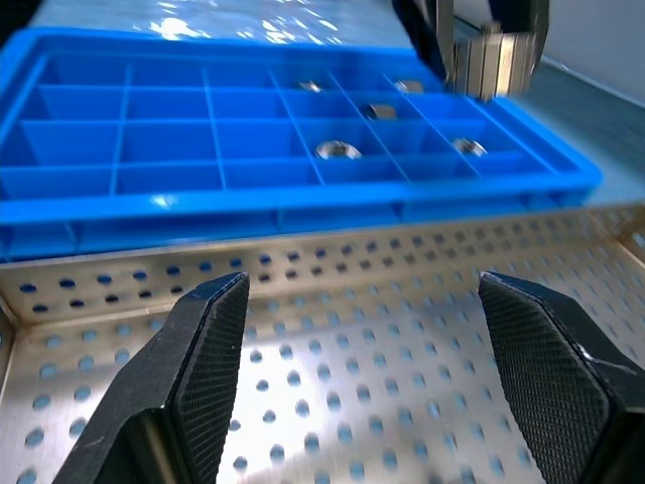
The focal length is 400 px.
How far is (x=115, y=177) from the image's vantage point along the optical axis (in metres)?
0.211

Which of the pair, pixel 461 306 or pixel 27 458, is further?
pixel 461 306

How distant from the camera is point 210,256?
0.181 m

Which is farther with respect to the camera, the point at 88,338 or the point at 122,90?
the point at 122,90

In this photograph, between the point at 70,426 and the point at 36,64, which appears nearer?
the point at 70,426

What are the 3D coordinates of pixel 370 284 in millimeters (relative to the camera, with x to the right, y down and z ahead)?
(29, 23, 228)

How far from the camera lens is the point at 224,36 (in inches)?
20.12

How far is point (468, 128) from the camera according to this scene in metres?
0.330

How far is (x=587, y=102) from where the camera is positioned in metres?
0.522

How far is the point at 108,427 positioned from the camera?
5.6cm

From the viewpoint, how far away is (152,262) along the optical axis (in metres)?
0.172

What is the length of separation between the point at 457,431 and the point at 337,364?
60mm

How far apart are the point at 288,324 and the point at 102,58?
10.39 inches

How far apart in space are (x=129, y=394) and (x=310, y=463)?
0.119 meters

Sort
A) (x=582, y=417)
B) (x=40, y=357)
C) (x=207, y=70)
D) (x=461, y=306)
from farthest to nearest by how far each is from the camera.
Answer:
1. (x=207, y=70)
2. (x=461, y=306)
3. (x=40, y=357)
4. (x=582, y=417)

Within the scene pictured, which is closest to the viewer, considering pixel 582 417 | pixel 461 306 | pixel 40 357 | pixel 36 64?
pixel 582 417

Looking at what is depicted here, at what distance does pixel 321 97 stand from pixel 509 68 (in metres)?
0.191

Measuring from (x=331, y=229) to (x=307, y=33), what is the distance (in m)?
0.466

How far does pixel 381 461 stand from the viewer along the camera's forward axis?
16.1cm

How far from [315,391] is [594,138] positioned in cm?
44.1

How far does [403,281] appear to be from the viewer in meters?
0.235

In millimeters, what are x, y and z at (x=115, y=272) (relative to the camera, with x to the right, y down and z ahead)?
(-88, 12, 170)

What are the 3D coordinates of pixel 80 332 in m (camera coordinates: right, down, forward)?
(-0.109, 0.040, 0.179)
